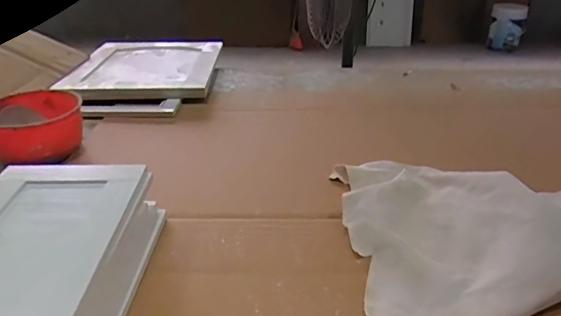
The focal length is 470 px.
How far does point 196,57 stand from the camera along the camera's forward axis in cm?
123.1

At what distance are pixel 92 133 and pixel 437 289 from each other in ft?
2.223

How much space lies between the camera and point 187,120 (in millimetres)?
958

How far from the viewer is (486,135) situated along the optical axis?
737 millimetres

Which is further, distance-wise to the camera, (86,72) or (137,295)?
(86,72)

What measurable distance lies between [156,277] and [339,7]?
95.0 centimetres

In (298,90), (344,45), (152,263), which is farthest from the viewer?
(344,45)

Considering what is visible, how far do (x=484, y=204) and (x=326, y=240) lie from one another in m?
0.199

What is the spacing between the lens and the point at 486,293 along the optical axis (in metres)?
0.500

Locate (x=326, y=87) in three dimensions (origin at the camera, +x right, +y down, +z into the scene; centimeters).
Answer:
(11.2, -17.1, 114.4)

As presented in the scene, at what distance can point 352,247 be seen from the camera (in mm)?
591

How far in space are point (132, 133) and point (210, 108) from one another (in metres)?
0.178

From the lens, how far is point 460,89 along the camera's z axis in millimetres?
1086

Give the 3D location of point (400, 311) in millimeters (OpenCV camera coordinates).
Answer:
(127, 162, 502)

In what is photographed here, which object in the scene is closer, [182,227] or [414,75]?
[182,227]

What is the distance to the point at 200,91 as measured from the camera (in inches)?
40.19

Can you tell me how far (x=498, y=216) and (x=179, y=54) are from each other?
94.6cm

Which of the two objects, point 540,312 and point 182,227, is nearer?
point 540,312

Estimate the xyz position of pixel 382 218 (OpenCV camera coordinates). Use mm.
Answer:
(130, 77, 603)

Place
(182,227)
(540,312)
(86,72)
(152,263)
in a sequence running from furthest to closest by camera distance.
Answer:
(86,72), (182,227), (152,263), (540,312)

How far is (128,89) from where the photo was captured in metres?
1.002

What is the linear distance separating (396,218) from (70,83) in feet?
2.605

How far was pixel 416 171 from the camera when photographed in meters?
0.726
